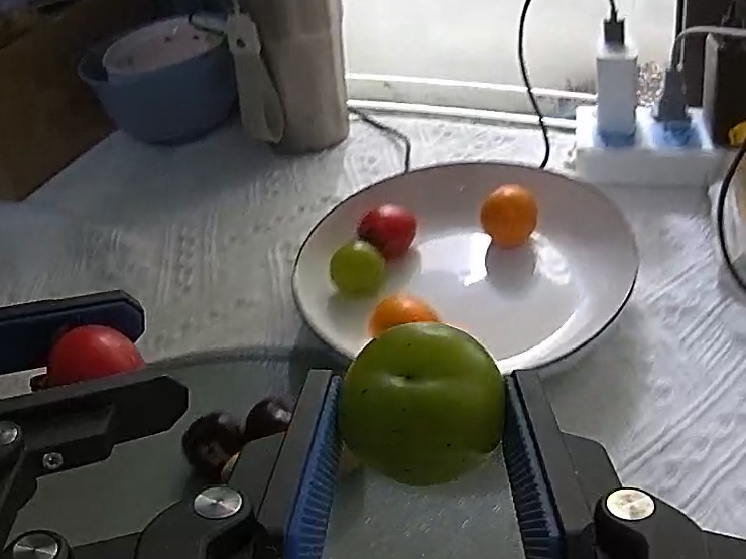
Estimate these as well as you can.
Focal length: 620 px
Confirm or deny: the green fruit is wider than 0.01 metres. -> yes
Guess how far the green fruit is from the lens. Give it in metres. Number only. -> 0.106
